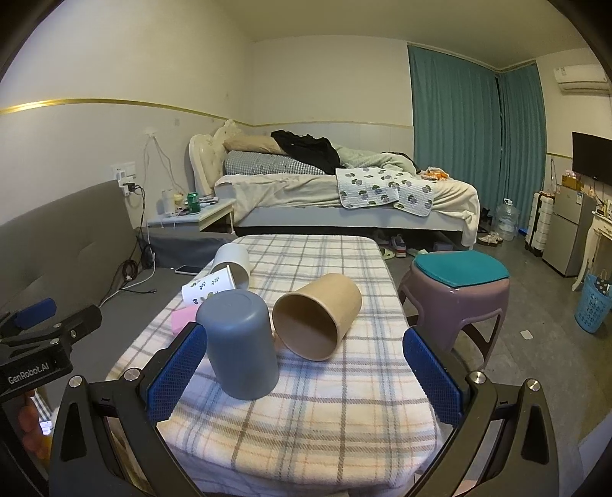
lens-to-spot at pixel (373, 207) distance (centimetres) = 146.9
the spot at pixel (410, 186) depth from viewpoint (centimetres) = 139.3
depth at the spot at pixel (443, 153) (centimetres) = 254.0
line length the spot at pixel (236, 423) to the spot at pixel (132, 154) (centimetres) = 132.9
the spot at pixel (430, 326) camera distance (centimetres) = 50.5
